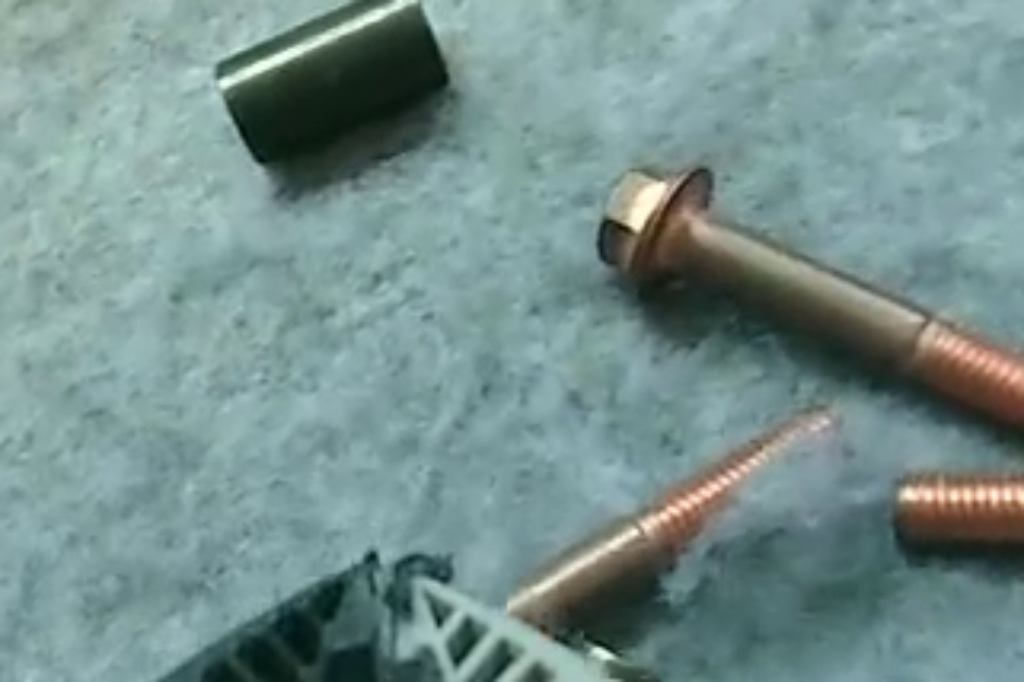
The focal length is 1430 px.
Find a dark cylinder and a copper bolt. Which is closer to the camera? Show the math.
Dark cylinder: pixel (362, 62), depth ≈ 22.4 cm
Copper bolt: pixel (658, 231), depth ≈ 19.7 cm
Comparison: 19.7 < 22.4
Answer: copper bolt
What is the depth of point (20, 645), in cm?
20.8
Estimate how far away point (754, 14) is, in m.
0.225
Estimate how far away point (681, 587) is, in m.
0.181
